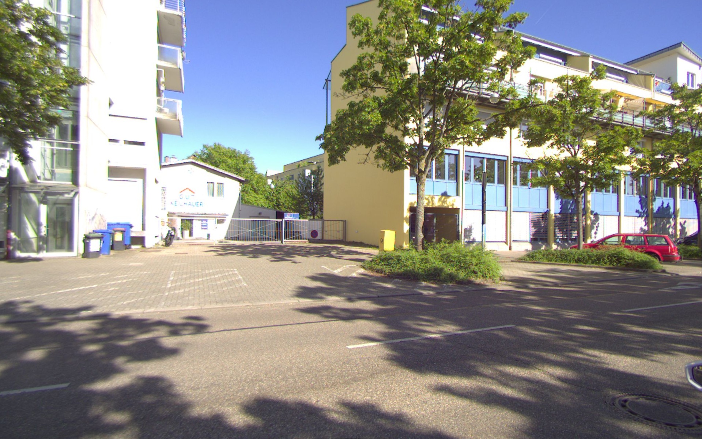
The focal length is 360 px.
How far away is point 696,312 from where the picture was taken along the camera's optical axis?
6.80 metres

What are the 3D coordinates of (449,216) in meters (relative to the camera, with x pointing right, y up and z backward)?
(6.06, 0.33, -22.82)

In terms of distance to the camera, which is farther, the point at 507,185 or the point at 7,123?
the point at 507,185

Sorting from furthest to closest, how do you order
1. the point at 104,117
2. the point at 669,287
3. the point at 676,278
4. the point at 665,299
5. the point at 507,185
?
1. the point at 507,185
2. the point at 104,117
3. the point at 676,278
4. the point at 669,287
5. the point at 665,299

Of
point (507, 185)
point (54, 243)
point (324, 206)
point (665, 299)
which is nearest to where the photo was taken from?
point (665, 299)

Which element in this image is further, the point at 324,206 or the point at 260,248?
the point at 324,206

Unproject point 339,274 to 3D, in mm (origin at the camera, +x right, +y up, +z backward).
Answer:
(-461, -1587, -11421)

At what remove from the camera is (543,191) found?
25559mm

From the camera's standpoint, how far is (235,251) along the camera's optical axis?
55.9ft

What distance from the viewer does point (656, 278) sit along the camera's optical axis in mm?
12347

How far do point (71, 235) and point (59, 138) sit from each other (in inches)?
145

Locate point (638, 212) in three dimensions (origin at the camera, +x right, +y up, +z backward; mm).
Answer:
(23695, 792, -29983)

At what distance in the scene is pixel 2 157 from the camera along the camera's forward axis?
13598mm

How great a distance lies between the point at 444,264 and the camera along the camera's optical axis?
36.9ft

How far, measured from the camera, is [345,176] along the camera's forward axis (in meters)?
28.2

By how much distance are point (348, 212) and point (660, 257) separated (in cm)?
1831

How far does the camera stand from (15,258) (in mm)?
12753

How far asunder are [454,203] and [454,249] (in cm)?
1086

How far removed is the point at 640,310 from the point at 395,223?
1455cm

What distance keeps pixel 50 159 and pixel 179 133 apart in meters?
8.32

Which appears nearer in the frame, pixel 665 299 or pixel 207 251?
pixel 665 299

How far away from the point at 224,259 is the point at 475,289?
9.40 metres

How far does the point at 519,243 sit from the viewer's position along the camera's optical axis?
2418 cm
